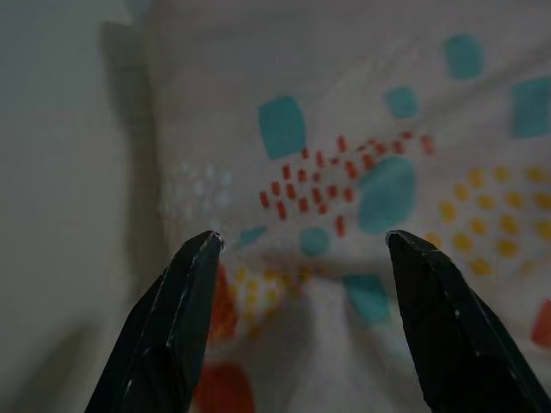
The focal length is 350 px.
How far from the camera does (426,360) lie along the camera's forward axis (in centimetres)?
8.5

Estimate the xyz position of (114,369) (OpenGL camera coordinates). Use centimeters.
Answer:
(-3.1, -3.1, -6.6)

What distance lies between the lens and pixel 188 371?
7.9cm

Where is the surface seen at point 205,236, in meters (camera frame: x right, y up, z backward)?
(-0.023, -0.010, -0.107)

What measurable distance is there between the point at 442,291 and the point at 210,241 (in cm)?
6.4

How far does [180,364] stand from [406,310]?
0.062 metres

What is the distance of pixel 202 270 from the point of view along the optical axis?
9.4 centimetres

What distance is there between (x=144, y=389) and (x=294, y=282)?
0.094 m

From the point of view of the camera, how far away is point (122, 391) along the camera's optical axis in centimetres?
6.4

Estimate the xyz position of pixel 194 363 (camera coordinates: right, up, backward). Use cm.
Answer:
(-2.0, -3.8, -8.3)

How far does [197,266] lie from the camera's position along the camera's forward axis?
3.54 inches

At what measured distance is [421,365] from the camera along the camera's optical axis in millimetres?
87

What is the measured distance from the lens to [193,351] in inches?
3.25

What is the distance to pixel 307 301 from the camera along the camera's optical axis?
0.497 ft

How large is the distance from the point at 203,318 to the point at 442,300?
0.193 feet

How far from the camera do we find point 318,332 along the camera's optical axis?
14.7 cm

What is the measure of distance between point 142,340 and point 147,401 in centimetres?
1.2
